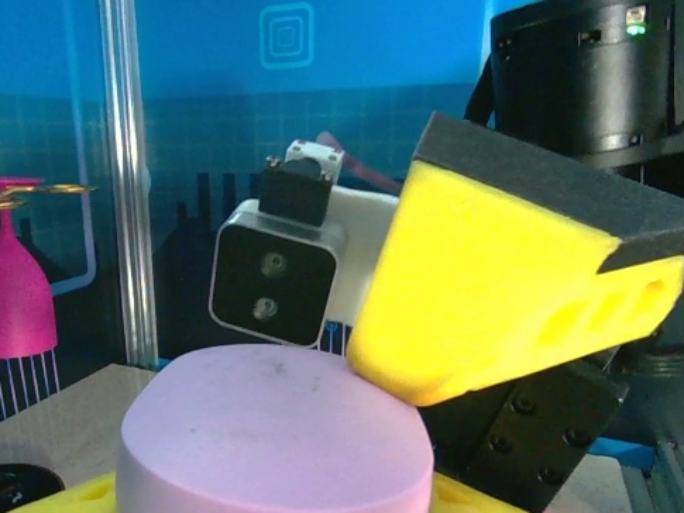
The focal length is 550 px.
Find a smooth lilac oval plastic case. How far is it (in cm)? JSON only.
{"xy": [274, 474], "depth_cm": 5.9}
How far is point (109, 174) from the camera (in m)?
0.837
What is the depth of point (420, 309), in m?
0.082
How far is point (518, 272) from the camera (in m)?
0.078
